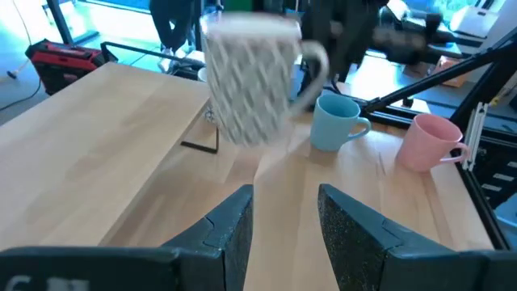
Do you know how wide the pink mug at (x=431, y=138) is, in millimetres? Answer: About 129 millimetres.
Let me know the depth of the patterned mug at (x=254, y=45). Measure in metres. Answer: About 0.195 metres.
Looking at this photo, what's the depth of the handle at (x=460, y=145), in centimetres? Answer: About 50.5 centimetres.
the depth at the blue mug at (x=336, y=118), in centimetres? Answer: About 49.9 centimetres.
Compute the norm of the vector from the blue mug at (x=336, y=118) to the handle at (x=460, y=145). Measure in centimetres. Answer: About 25.2 centimetres.
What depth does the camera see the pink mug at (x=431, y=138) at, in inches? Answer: About 19.4 inches.
